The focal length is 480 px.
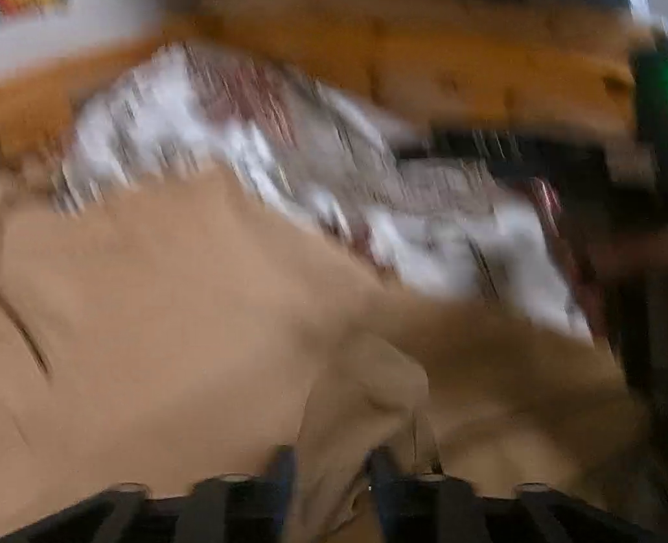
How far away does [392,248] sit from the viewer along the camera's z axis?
1.411ft

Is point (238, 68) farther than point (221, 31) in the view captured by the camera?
No

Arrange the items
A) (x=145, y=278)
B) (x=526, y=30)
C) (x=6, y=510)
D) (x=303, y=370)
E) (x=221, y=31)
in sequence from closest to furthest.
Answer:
(x=6, y=510) < (x=303, y=370) < (x=145, y=278) < (x=526, y=30) < (x=221, y=31)

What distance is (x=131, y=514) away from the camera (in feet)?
0.254

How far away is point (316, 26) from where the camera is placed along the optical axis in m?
0.630

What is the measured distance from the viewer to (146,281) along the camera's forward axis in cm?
41.5

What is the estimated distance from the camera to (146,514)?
82 millimetres

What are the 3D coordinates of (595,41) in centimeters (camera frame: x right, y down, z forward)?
(29.2, -27.2, 44.4)

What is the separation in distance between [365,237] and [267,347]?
5.56 inches

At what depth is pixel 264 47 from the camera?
695 mm

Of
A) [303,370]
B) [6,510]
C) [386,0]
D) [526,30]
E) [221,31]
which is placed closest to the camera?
[6,510]

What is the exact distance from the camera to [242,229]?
0.449m

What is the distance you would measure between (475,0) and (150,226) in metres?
0.457

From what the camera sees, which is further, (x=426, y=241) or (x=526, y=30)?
(x=526, y=30)

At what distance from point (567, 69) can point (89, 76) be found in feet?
2.095

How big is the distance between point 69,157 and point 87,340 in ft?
0.981

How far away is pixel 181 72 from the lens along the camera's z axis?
1.981ft

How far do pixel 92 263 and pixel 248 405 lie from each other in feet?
0.739

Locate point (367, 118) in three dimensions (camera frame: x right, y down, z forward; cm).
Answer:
(4.3, -19.7, 59.8)

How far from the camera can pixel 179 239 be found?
43.9 centimetres

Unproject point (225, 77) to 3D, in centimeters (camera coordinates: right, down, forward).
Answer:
(-14.4, -26.4, 60.2)

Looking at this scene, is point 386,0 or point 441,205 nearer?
point 441,205

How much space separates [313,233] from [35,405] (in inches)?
11.29
